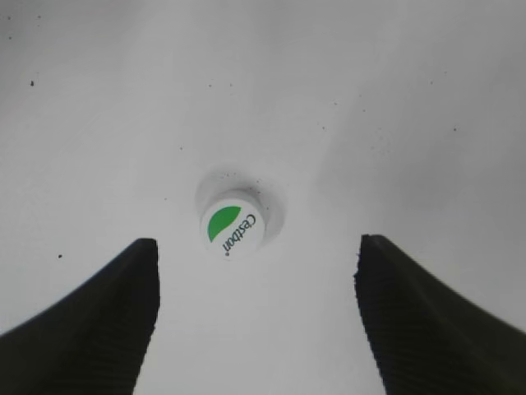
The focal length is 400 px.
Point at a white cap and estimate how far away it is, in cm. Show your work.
Position in the image: (233, 222)
Endpoints: (222, 194), (242, 256)
Apparent size = √((242 - 222)² + (256 - 194)²) = 65 px
Actual size ≈ 3.1 cm
Distance = focal length · actual size / apparent size = 400 · 3.1 / 65 = 19.1 cm
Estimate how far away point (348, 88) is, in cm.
18.4
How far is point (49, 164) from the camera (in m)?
0.19
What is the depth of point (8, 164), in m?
0.19
